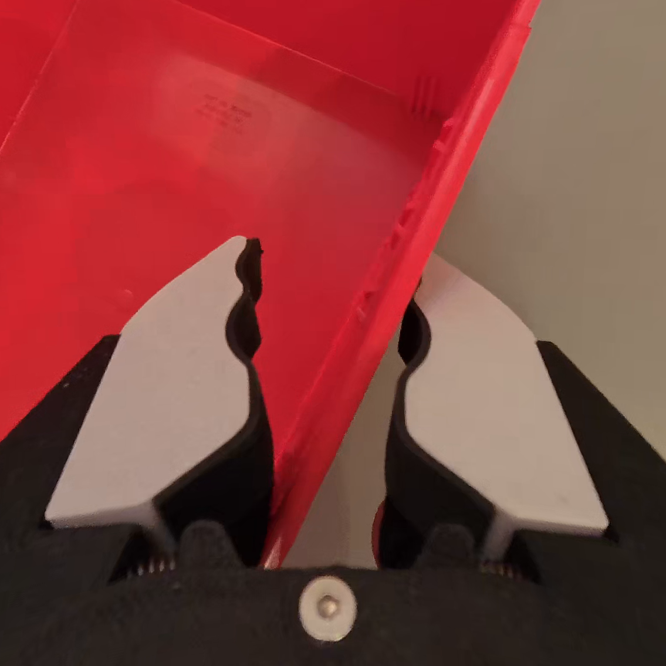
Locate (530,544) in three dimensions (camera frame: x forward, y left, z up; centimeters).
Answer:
(6.3, -2.5, -2.6)

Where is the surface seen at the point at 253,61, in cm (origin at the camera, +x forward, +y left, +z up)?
(19.5, 3.6, 12.1)

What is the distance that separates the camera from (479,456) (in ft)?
0.239

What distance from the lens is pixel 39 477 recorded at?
67 mm

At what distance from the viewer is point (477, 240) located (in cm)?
18.8

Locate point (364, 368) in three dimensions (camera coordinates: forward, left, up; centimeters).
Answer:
(9.7, -0.6, -0.6)

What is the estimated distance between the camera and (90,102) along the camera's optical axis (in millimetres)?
206

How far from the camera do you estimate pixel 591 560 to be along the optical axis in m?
0.062

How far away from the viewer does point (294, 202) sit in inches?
7.63

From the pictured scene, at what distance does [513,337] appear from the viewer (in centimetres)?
9.4

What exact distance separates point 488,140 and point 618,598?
0.561 feet

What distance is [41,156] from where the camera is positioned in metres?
0.209

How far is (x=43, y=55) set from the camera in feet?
0.678
